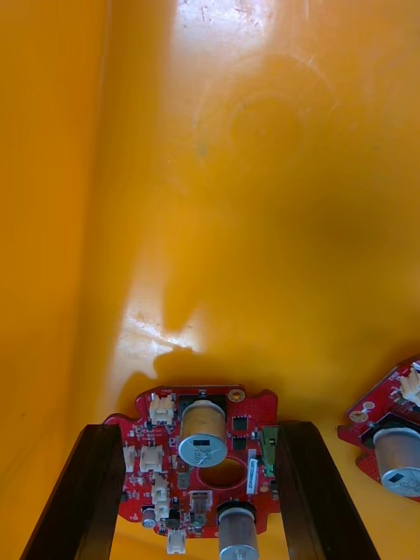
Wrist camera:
[INFO] the spot at [61, 151] vs the spot at [234, 309] closest: The spot at [61, 151].
[INFO] the spot at [390, 284] vs the spot at [71, 45] closest: The spot at [71, 45].
[INFO] the spot at [45, 454] vs the spot at [156, 233] closest: The spot at [156, 233].
[INFO] depth of the spot at [402, 313]: 10.8 cm.
[INFO] the spot at [156, 233] ↔ the spot at [234, 309] distance: 3.7 cm.
